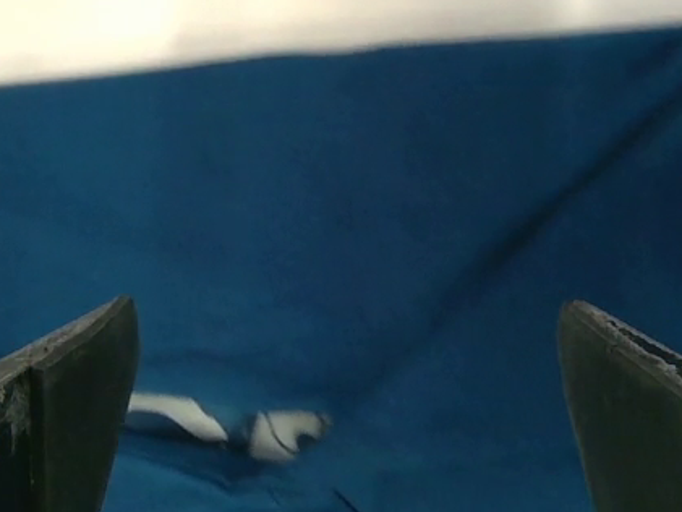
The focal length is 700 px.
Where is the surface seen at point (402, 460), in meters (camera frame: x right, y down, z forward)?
(0.018, 0.061, 0.211)

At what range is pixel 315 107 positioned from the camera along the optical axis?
0.677ft

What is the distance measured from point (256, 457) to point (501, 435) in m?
0.080

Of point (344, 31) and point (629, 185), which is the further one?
point (344, 31)

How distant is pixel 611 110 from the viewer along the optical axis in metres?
0.179

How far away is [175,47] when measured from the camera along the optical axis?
0.227 meters

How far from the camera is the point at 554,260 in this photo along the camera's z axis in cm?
18.9

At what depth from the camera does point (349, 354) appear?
0.701 ft

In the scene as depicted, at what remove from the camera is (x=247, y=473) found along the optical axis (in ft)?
0.759

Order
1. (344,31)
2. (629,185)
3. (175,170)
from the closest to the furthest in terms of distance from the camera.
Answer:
(629,185) < (344,31) < (175,170)

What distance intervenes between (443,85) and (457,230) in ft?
0.135

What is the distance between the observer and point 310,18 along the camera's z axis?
0.684ft

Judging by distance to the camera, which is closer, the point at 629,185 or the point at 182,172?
the point at 629,185

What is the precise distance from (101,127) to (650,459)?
0.650ft

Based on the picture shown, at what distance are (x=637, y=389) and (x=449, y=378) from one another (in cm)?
9.9

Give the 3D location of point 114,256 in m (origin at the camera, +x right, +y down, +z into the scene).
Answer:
(-0.077, 0.000, 0.240)

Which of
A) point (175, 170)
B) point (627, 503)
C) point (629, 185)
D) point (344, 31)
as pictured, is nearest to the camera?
point (627, 503)

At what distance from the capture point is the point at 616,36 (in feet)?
0.579

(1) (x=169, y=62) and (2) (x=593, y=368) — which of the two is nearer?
(2) (x=593, y=368)

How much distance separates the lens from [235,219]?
22.1 cm

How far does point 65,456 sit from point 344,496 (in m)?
0.122

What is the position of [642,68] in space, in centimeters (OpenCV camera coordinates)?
(7.8, -4.8, 17.5)

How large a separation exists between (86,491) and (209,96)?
0.132 metres
